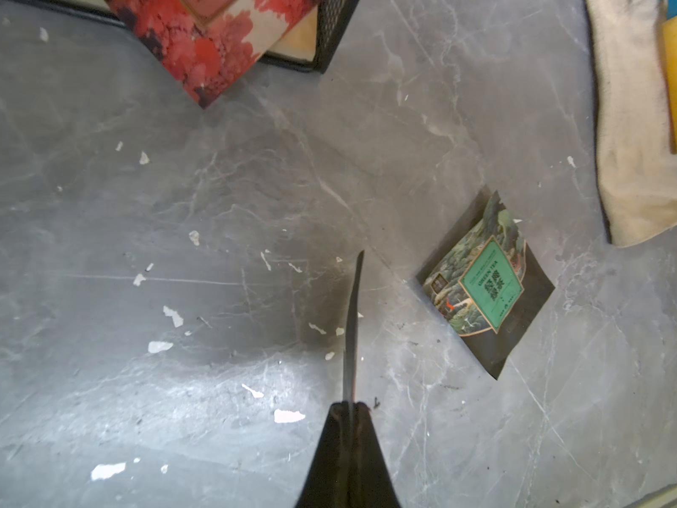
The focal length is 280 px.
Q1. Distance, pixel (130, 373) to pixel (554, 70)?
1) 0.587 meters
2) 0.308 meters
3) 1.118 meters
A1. 2

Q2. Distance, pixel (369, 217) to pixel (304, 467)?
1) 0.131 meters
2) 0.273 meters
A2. 1

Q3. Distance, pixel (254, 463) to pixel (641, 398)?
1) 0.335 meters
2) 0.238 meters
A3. 1

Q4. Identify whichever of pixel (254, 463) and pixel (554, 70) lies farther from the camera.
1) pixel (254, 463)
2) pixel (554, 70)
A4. 2

